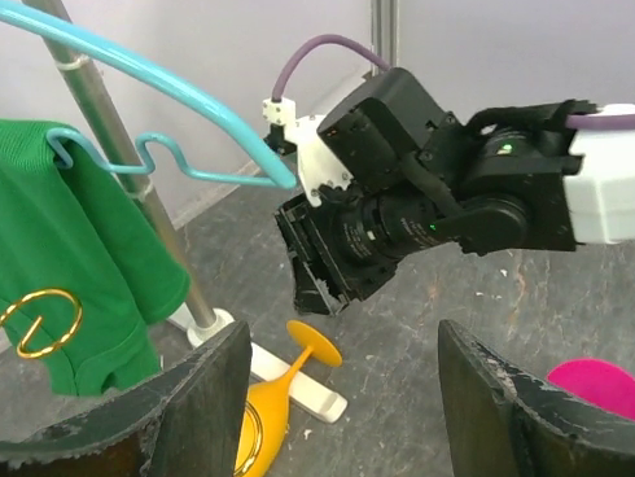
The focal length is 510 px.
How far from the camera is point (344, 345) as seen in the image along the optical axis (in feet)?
1.954

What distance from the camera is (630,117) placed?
0.241 m

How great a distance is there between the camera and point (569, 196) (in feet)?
0.821

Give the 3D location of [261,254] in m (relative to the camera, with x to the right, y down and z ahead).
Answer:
(-0.076, 0.023, 0.696)

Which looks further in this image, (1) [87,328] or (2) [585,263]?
(2) [585,263]

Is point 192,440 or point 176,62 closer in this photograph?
point 192,440

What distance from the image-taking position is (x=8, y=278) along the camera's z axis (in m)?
0.350

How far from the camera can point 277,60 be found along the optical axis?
29.13 inches

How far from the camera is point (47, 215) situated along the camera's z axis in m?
0.311

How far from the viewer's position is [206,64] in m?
0.652

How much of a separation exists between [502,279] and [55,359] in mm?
496

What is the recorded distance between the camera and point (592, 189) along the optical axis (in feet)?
0.789

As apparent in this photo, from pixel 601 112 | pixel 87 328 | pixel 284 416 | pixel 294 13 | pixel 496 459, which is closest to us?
pixel 496 459

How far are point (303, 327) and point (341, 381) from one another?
0.079m

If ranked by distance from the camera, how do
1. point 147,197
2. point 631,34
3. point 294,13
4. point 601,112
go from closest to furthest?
1. point 601,112
2. point 147,197
3. point 631,34
4. point 294,13

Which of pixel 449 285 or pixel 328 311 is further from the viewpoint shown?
pixel 449 285

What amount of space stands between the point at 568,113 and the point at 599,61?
44.5cm

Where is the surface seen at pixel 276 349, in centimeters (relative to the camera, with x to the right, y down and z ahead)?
(-4.8, 13.3, 60.4)

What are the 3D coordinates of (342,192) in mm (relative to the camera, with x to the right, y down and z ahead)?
(20, -35, 392)

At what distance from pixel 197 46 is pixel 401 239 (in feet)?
1.366

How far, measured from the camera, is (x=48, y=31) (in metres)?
0.210

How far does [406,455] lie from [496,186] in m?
0.347

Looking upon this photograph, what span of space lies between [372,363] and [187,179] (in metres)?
0.363
